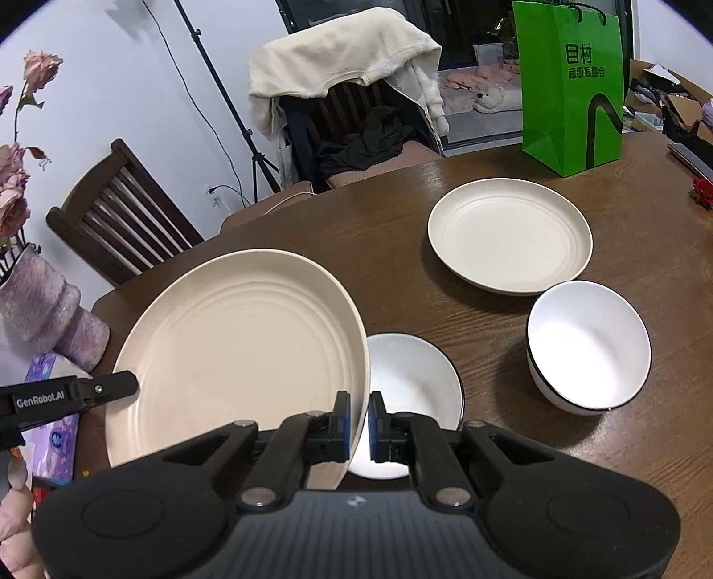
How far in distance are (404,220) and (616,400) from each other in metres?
0.343

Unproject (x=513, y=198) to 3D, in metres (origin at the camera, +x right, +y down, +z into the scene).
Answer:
(0.208, -0.166, 0.387)

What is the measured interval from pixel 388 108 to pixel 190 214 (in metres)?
0.864

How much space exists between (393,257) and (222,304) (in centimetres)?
24.4

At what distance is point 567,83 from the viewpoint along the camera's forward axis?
0.290 meters

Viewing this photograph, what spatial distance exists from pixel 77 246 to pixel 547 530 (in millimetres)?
893

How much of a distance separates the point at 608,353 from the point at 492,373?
0.116 metres

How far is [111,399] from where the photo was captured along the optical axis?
165mm

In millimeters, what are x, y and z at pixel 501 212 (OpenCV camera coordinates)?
(186, -141, 382)

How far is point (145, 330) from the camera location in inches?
7.91

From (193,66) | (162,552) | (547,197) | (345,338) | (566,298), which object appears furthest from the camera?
(193,66)

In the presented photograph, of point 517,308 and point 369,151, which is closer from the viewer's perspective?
point 517,308

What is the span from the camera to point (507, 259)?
346 millimetres

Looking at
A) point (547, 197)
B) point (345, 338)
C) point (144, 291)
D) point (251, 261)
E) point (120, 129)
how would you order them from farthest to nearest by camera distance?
1. point (120, 129)
2. point (144, 291)
3. point (547, 197)
4. point (251, 261)
5. point (345, 338)

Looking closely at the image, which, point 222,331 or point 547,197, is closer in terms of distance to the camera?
point 222,331

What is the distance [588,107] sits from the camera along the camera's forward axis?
32.0 centimetres

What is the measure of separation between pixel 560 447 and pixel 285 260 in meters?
0.263

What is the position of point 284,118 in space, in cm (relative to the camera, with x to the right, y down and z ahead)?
(-25.4, -71.0, 97.7)

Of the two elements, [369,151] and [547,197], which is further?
[369,151]

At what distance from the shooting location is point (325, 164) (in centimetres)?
106.8

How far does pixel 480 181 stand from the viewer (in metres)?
0.398

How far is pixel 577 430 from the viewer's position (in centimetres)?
23.2

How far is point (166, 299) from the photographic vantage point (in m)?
0.206
